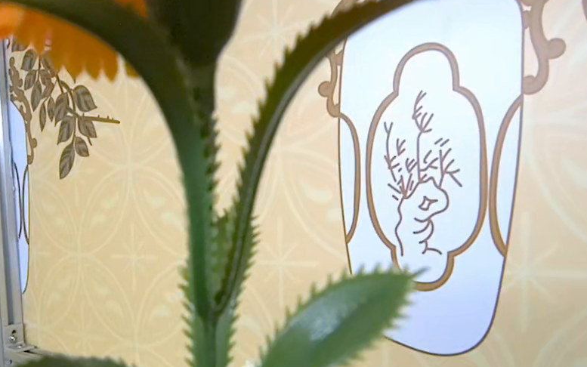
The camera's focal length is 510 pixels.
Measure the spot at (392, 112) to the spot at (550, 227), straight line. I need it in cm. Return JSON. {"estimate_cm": 12.7}
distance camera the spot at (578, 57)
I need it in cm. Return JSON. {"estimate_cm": 36.0}
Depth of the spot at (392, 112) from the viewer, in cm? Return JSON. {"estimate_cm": 40.7}
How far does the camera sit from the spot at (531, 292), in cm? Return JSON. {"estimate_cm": 36.3}
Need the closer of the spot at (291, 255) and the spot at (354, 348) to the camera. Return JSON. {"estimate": "spot at (354, 348)"}
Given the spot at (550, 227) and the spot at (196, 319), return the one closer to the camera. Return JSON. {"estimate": "spot at (196, 319)"}
